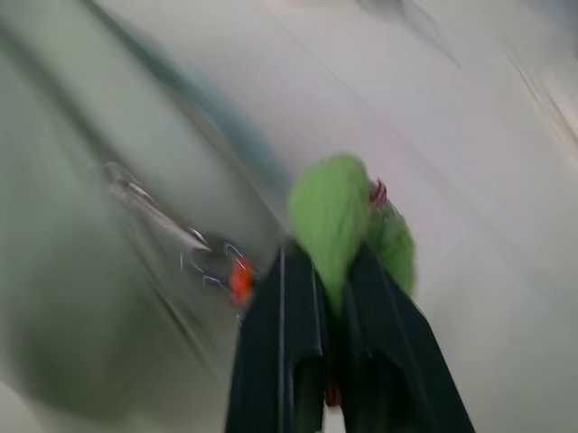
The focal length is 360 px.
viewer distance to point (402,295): 6.6 centimeters
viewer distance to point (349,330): 6.3 centimeters
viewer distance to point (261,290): 6.7 centimeters
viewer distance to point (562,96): 34.8 centimeters
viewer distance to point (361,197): 8.0 centimeters
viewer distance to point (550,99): 35.7 centimeters
